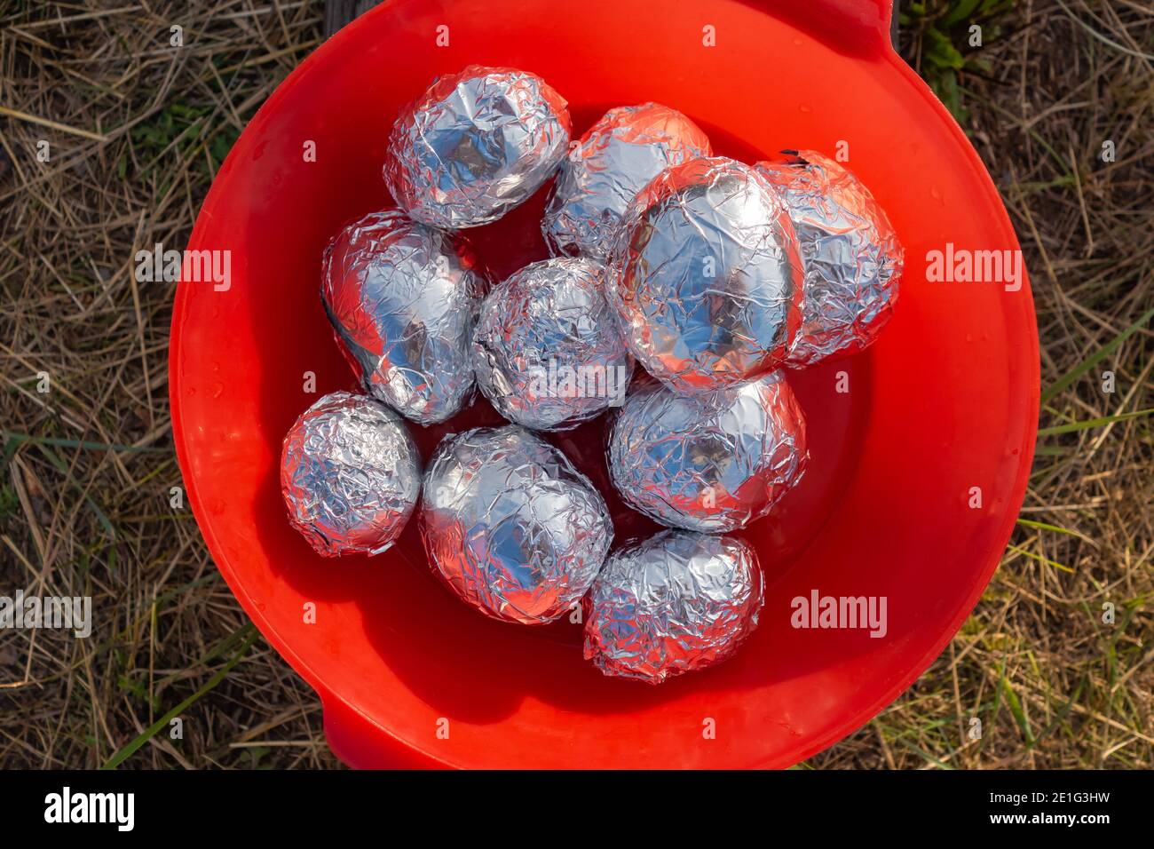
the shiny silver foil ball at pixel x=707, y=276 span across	7 cm
